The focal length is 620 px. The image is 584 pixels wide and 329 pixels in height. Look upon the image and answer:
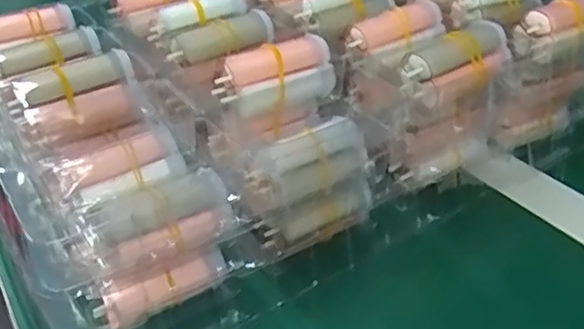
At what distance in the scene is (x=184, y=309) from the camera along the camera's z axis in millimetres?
325

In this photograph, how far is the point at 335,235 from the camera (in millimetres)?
360

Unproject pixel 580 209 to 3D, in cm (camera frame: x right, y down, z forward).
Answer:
(18.8, 3.0, 40.5)

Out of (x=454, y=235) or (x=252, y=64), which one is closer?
(x=252, y=64)

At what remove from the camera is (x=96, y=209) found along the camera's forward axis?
28.9cm

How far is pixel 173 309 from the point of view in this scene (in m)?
0.322

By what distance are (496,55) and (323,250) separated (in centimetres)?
14.9

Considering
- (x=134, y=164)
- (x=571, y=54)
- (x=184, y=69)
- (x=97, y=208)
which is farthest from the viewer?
(x=571, y=54)

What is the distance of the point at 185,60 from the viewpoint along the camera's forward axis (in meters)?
0.360

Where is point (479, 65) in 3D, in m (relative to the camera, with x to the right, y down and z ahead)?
(0.104, -0.055, 0.344)

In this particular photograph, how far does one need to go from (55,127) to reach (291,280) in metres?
0.151

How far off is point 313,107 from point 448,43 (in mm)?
87

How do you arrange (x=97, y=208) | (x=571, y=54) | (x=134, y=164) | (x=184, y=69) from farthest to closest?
(x=571, y=54), (x=184, y=69), (x=134, y=164), (x=97, y=208)

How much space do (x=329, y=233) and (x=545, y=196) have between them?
154 millimetres

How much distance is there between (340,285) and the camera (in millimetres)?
344

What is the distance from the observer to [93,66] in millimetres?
329

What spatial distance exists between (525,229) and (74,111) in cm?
28.4

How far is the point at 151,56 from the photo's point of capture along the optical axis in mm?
384

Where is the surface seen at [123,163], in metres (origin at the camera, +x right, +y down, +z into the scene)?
(-0.087, -0.001, 0.321)

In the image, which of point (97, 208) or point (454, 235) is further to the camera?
point (454, 235)

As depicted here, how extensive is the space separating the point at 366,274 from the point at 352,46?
0.448 feet

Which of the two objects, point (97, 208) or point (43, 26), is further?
point (43, 26)

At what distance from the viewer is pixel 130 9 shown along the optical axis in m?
0.424
